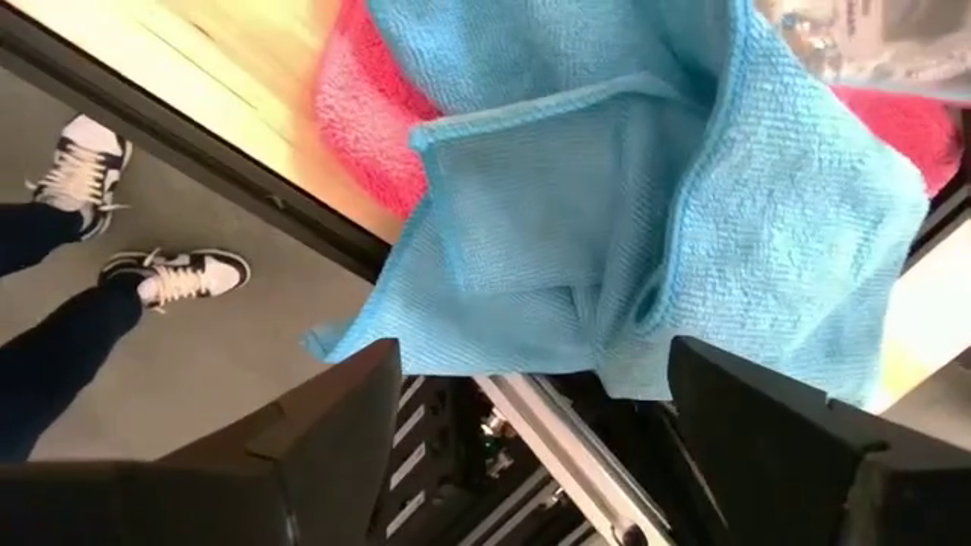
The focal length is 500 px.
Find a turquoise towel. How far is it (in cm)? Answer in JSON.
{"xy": [607, 197], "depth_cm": 18.1}
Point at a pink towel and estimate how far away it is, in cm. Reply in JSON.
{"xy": [357, 106], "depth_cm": 19.7}
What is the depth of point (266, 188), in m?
0.218
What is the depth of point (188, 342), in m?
1.170
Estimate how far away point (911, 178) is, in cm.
14.7
